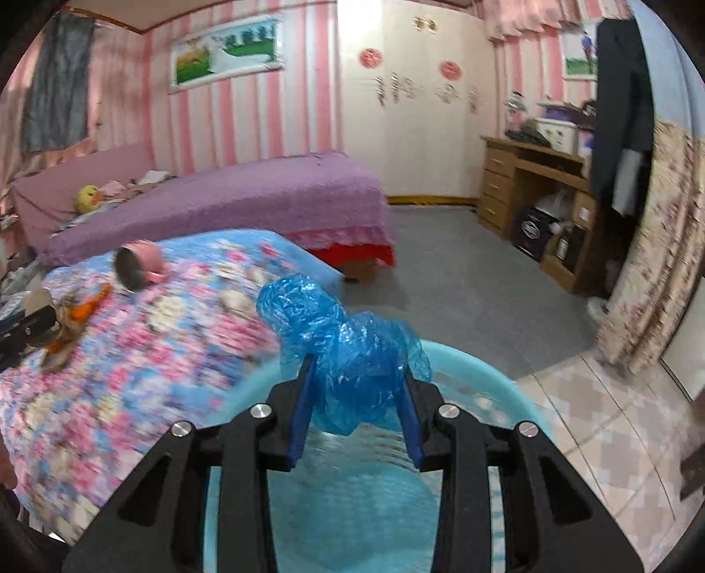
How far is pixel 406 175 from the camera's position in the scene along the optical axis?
230.4 centimetres

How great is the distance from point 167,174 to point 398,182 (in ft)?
8.170

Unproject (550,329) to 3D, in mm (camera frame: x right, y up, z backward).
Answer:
(846, -171, -934)

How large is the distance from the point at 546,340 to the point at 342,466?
98.6 centimetres

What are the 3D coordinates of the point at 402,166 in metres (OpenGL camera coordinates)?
(0.443, 1.110, -2.257)

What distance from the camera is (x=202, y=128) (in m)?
2.237

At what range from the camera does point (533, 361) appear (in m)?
0.806

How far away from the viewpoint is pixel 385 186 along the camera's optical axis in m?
2.338

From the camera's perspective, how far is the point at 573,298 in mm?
1112

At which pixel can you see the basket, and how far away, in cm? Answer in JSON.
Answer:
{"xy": [485, 379], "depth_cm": 19.8}

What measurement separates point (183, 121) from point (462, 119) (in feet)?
9.607

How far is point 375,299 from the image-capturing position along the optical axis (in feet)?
3.843

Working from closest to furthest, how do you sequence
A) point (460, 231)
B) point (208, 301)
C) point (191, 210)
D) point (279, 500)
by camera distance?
point (279, 500), point (208, 301), point (191, 210), point (460, 231)

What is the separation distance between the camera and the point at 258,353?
278 millimetres

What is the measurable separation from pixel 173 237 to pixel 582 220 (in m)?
1.957

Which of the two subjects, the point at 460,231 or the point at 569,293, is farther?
the point at 460,231

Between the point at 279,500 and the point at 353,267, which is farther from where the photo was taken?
the point at 353,267

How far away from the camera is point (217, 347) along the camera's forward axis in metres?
0.237
